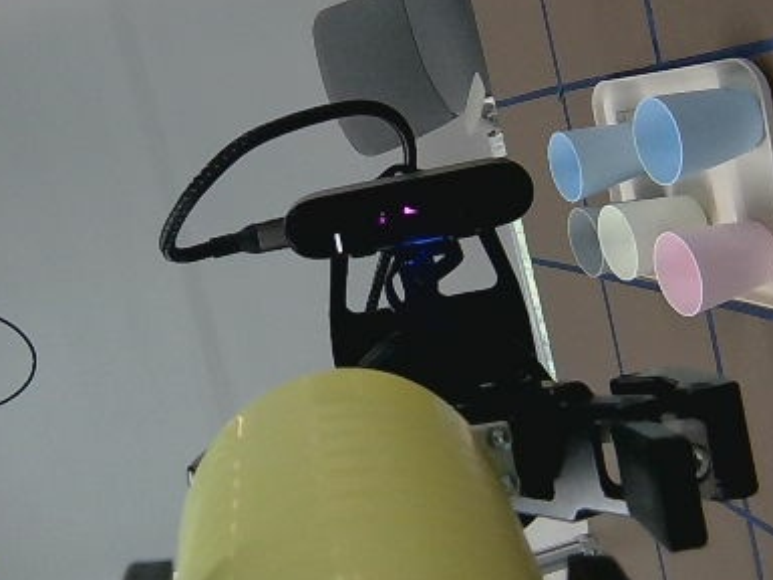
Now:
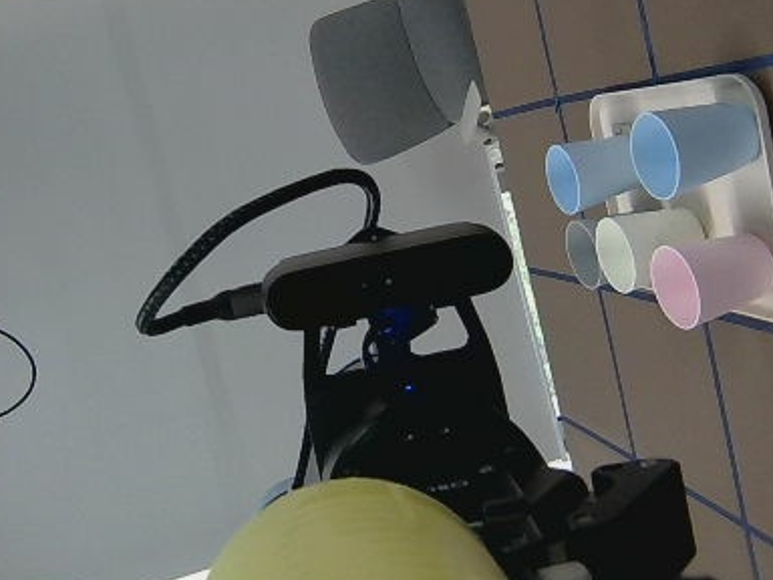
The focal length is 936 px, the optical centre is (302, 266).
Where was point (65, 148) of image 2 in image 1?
[67, 137]
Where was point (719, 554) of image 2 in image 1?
[721, 544]
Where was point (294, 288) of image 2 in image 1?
moved
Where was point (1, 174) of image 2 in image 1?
[2, 163]
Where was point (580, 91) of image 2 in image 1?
[583, 79]
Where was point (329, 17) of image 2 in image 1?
[332, 8]
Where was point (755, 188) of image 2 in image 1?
[759, 173]
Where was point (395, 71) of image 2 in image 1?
[398, 61]
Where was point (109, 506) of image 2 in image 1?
[110, 496]
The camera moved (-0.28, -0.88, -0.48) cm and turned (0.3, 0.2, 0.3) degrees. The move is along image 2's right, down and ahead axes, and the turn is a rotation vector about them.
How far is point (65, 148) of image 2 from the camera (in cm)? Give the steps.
Match in image 1: (67, 137)
Lens distortion: small
Corrected for the turn = (67, 137) rotated by (-0.3, -0.2, -0.3) degrees = (63, 143)
Shift in y = 143 - 148 = -5 px, too small to triangulate
Estimated depth ~ 220.3 cm
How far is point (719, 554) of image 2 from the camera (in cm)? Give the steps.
Match in image 1: (721, 544)
Lens distortion: small
Corrected for the turn = (721, 544) rotated by (-0.3, -0.2, -0.3) degrees = (719, 547)
Shift in y = 547 - 554 = -7 px, too small to triangulate
Estimated depth ~ 106.8 cm
